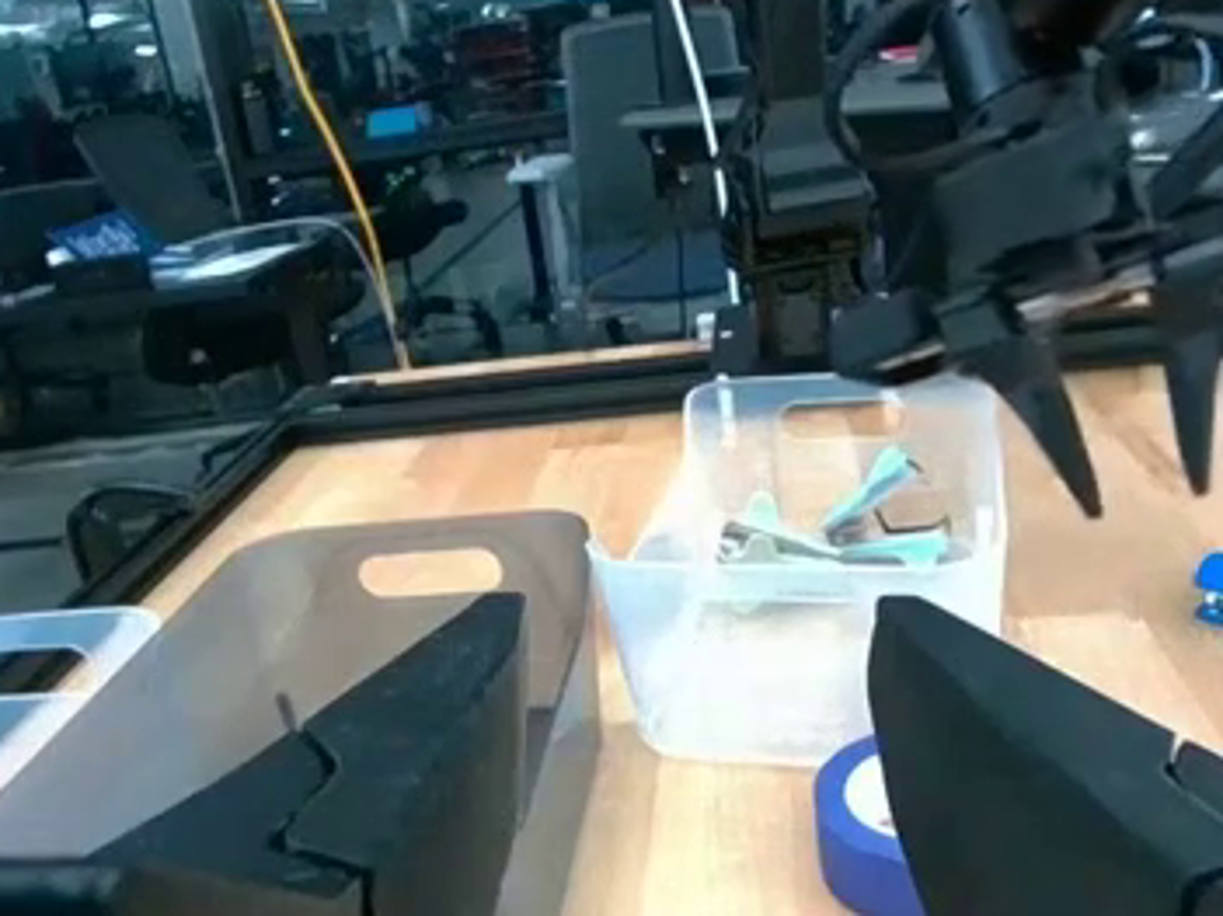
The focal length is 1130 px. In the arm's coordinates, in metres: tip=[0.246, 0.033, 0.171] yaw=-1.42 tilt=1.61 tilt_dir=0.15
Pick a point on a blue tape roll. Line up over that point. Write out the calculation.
Blue tape roll: pixel (865, 865)
Where the gripper would land: below the picture
Gap right in the picture ≈ 0.048 m
Gap up in the picture ≈ 0.183 m
Picture right, in the arm's axes = (cos(yaw), sin(yaw)) = (cos(-1.42), sin(-1.42)) = (0.150, -0.989)
Picture up, in the arm's axes = (-sin(yaw), cos(yaw)) = (0.989, 0.150)
Move = gap right × picture right + gap up × picture up = 0.048 × (0.150, -0.989) + 0.183 × (0.989, 0.150) = (0.188, -0.020) m
Goal = tip + move = (0.246, 0.033) + (0.188, -0.020) = (0.434, 0.013) m
Distance to move = √(0.188² + (-0.020)²) = 0.189 m
Already lined up (within 0.02 m)? 0.189 ≥ 0.02, so no
